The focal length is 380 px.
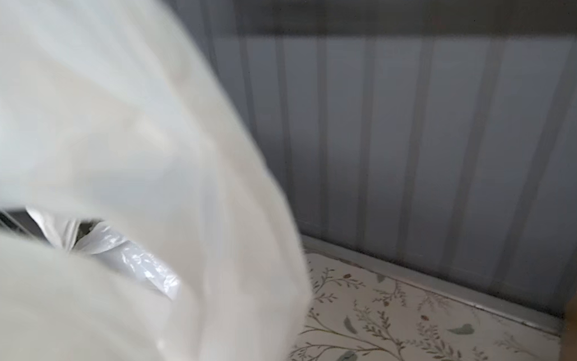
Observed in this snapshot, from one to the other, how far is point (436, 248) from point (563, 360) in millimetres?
164

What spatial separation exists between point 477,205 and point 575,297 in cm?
12.7

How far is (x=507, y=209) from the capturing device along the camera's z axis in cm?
46.1

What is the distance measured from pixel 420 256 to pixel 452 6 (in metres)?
0.288

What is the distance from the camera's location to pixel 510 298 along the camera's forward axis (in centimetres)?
51.1

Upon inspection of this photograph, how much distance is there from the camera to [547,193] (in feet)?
1.430

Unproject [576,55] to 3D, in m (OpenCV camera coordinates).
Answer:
(0.229, -0.092, 0.376)

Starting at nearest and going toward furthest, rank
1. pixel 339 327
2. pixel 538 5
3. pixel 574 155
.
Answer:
pixel 538 5 → pixel 574 155 → pixel 339 327

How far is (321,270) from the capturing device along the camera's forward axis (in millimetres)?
541

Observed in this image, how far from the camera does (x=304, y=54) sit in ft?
1.607

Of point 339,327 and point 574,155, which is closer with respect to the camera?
point 574,155

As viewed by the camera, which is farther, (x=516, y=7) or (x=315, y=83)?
(x=315, y=83)

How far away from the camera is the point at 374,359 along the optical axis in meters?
0.430

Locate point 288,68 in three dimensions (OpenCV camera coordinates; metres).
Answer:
(-0.006, -0.131, 0.508)

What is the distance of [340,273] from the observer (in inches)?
21.13

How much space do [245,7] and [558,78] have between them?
32.8cm

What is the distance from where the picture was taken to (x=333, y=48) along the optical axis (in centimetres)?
46.8

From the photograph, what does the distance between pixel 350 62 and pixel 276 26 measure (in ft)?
0.331

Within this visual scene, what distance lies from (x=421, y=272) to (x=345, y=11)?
1.094 feet

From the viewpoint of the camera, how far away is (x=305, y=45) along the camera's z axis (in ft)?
1.579

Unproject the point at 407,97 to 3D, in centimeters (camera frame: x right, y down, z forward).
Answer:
(12.3, -8.1, 45.6)

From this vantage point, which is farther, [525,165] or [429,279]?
[429,279]

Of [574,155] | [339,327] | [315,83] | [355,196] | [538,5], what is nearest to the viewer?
[538,5]
